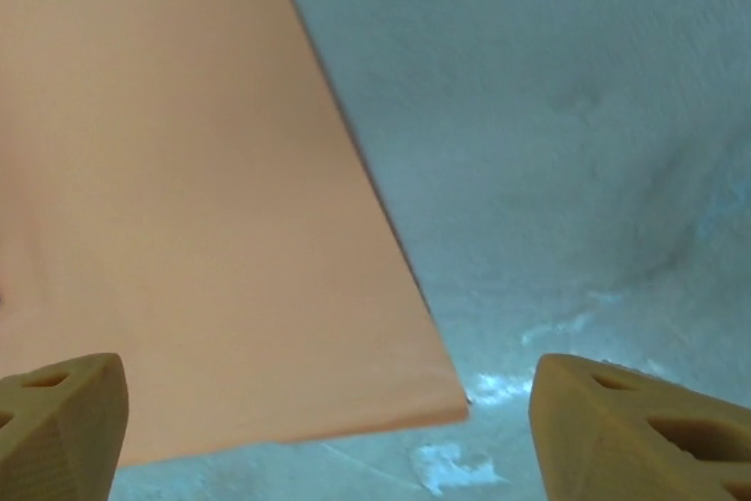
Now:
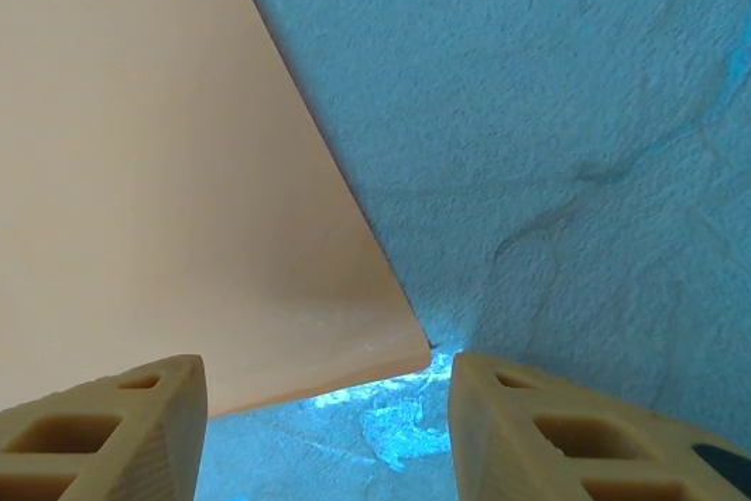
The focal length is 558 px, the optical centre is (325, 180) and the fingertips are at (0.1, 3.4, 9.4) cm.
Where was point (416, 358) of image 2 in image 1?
[456, 411]
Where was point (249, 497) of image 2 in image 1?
out of view
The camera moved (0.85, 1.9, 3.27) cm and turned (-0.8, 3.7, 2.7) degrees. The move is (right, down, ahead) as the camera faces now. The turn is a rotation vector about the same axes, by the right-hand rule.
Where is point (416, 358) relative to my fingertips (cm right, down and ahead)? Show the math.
In image 1: (456, 411)
Lens distortion: small
With the camera's turn undone = (456, 411) rotated by (0.8, -3.7, -2.7) degrees = (428, 393)
Parallax in y = 393 - 358 = 35 px
Pixels from centre = 393 - 180 = 213 px
Depth = (focal length × move down - pixels from centre × move ahead) / parallax = (558 × 1.9 - 213 × 3.27) / 35 = (1060.2 - 696.51) / 35 = 363.69 / 35 = 10.4 cm
Right of the camera = (x - centre x) × depth / focal length = (416 - 325) × 10.4 / 558 = 1.7 cm
Down from the camera = (y - centre y) × depth / focal length = (358 - 180) × 10.4 / 558 = 3.3 cm
Offset = (right, down, depth) - fingertips = (1.7, 3.3, 10.4) - (0.1, 3.4, 9.4) = (1.6, -0.1, 1.0) cm
Between the fingers? maybe
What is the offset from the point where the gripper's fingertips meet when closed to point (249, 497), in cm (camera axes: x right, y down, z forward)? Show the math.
In image 1: out of view, so can't triangulate
Depth by eye ≈ 12.7 cm
Right of the camera = (x - centre x) × depth / focal length = (249 - 325) × 12.7 / 558 = -1.7 cm
Down from the camera = (y - centre y) × depth / focal length = (497 - 180) × 12.7 / 558 = 7.2 cm
Offset = (right, down, depth) - fingertips = (-1.7, 7.2, 12.7) - (0.1, 3.4, 9.4) = (-1.8, 3.8, 3.3) cm
Between the fingers? no
